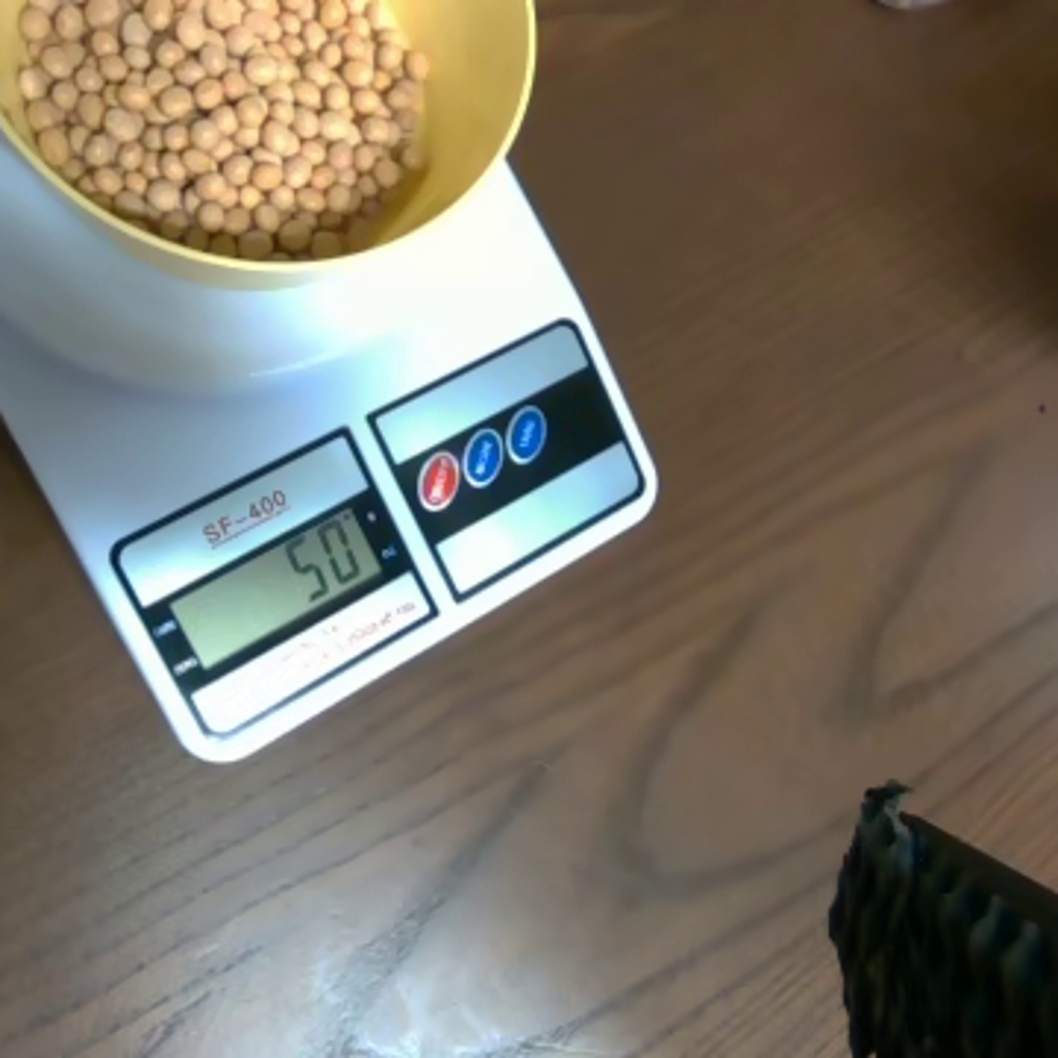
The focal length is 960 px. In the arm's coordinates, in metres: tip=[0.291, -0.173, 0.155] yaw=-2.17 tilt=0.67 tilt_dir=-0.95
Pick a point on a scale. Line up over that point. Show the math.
Scale: pixel (336, 454)
Spot straight below the gripper: (234, 760)
Error right in the picture ~ 0.022 m
Error up in the picture ~ 0.077 m
Picture right, in the arm's axes = (cos(yaw), sin(yaw)) = (cos(-2.17), sin(-2.17)) = (-0.564, -0.826)
Picture up, in the arm's axes = (-sin(yaw), cos(yaw)) = (0.826, -0.564)
Move = error right * picture right + error up * picture up = 0.022 * (-0.564, -0.826) + 0.077 * (0.826, -0.564) = (0.051, -0.062) m
New position = tip + move = (0.291, -0.173) + (0.051, -0.062) = (0.342, -0.235) m
Length of the move = sqrt(0.051**2 + (-0.062)**2) = 0.080 m
Already lined up (within 0.02 m)? 0.080 >= 0.02, so no
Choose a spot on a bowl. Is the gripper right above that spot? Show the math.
Bowl: pixel (486, 60)
Spot straight below the gripper: (234, 760)
Error right in the picture ~ 0.043 m
Error up in the picture ~ 0.158 m
Picture right, in the arm's axes = (cos(yaw), sin(yaw)) = (cos(-2.17), sin(-2.17)) = (-0.564, -0.826)
Picture up, in the arm's axes = (-sin(yaw), cos(yaw)) = (0.826, -0.564)
Move = error right * picture right + error up * picture up = 0.043 * (-0.564, -0.826) + 0.158 * (0.826, -0.564) = (0.106, -0.125) m
New position = tip + move = (0.291, -0.173) + (0.106, -0.125) = (0.397, -0.298) m
Length of the move = sqrt(0.106**2 + (-0.125)**2) = 0.164 m
Lined up (within 0.02 m)? 0.164 >= 0.02, so no
